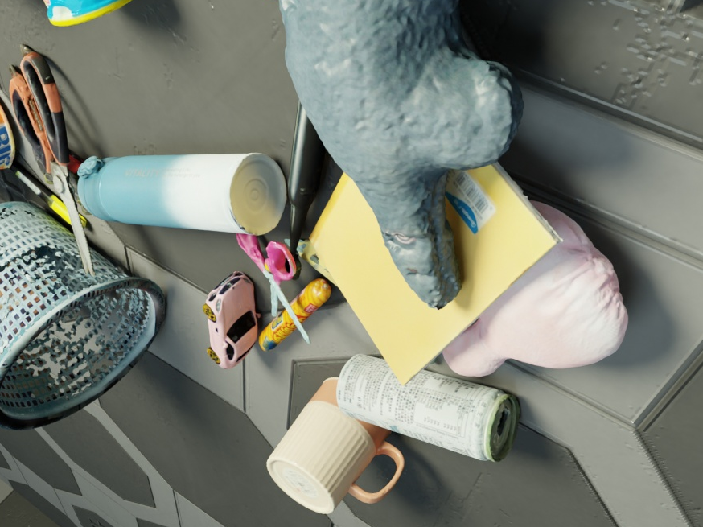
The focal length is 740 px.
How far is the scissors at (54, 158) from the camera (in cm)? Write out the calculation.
Opposite edges: (21, 47), (92, 275)
Physical span parallel to the image plane ≈ 23.4 cm
Apparent span = √((92 − 21)² + (275 − 47)²) = 239 px
Depth = focal length × physical span ÷ apparent span = 740 × 23.4 ÷ 239 = 72.5 cm
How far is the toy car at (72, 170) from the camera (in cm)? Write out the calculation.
Opposite edges: (71, 153), (80, 214)
Physical span parallel to the image plane ≈ 6.4 cm
Apparent span = √((80 − 71)² + (214 − 153)²) = 62 px
Depth = focal length × physical span ÷ apparent span = 740 × 6.4 ÷ 62 = 76.4 cm
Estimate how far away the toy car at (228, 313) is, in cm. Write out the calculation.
Opposite edges: (228, 276), (236, 365)
Physical span parallel to the image plane ≈ 9.0 cm
Apparent span = √((236 − 228)² + (365 − 276)²) = 89 px
Depth = focal length × physical span ÷ apparent span = 740 × 9.0 ÷ 89 = 74.8 cm
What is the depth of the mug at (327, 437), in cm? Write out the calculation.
Opposite edges: (299, 414), (382, 499)
Physical span parallel to the image plane ≈ 11.6 cm
Apparent span = √((382 − 299)² + (499 − 414)²) = 119 px
Depth = focal length × physical span ÷ apparent span = 740 × 11.6 ÷ 119 = 72.1 cm
